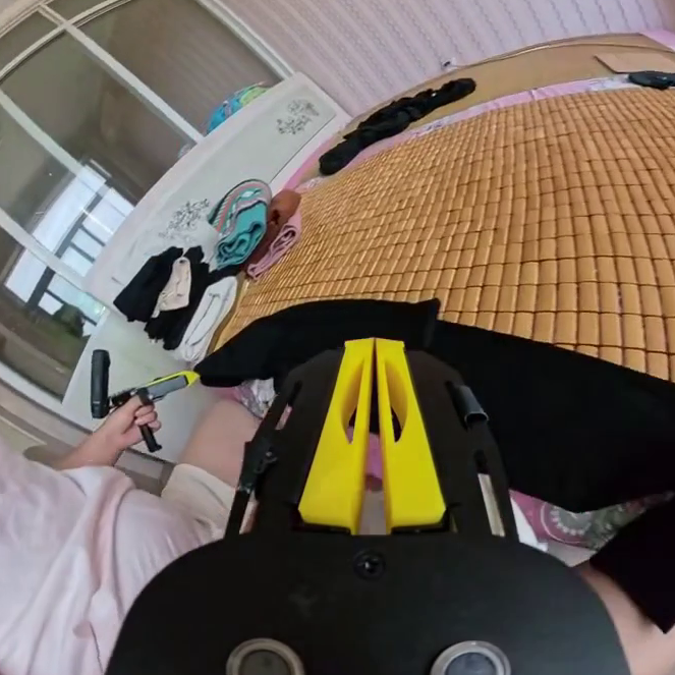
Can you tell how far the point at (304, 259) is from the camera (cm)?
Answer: 77.8
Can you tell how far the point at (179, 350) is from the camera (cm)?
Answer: 81.1
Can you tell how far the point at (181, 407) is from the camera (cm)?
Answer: 136.3
